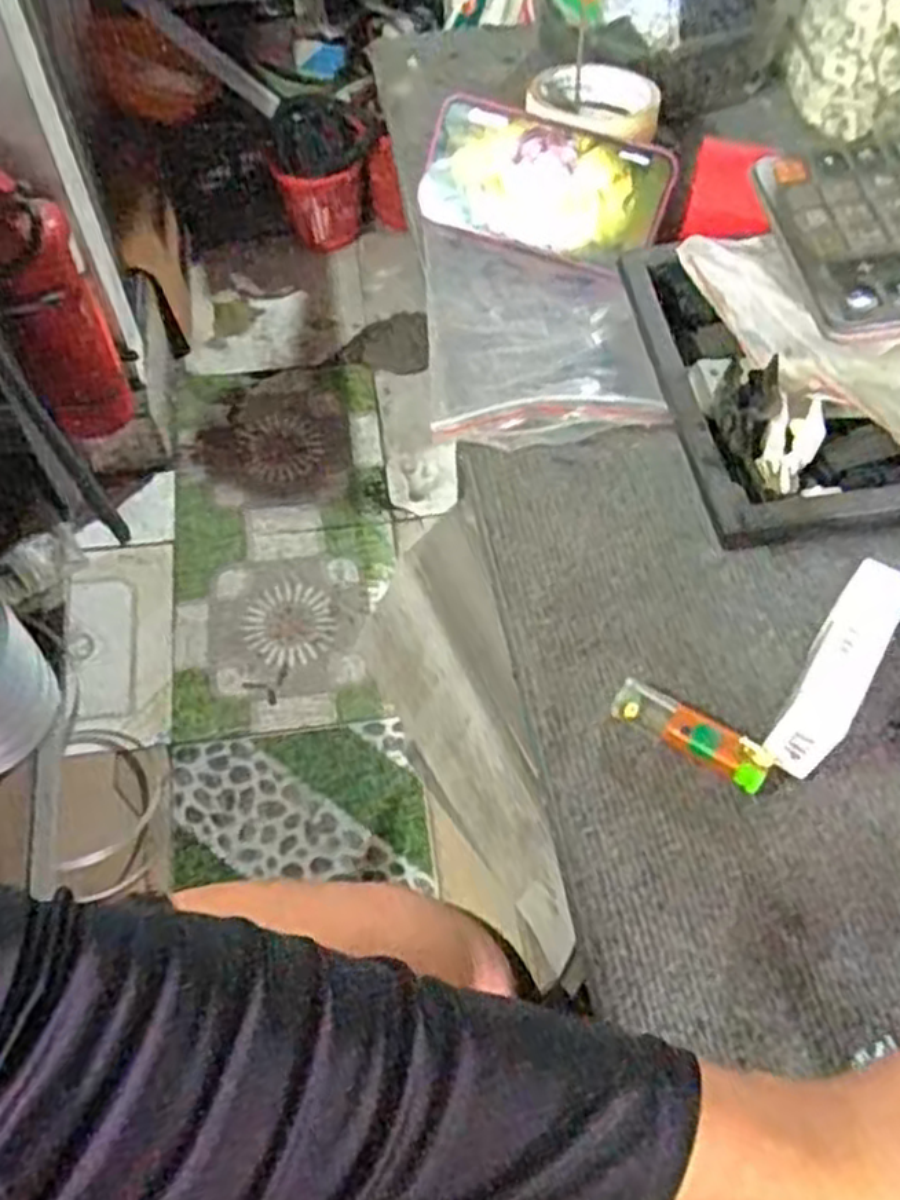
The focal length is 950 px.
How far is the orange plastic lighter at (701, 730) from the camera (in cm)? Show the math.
Opposite edges: (618, 691), (768, 777)
Physical size ≈ 8.2 cm
Size in pixels = √((768 − 618)² + (777 − 691)²) = 173 px
Distance = focal length × physical size / size in pixels = 950 × 8.2 / 173 = 45.0 cm
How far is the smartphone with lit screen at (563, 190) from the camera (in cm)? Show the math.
Opposite edges: (428, 154), (662, 217)
Physical size ≈ 15.7 cm
Size in pixels = √((662 − 428)² + (217 − 154)²) = 242 px
Distance = focal length × physical size / size in pixels = 950 × 15.7 / 242 = 61.6 cm
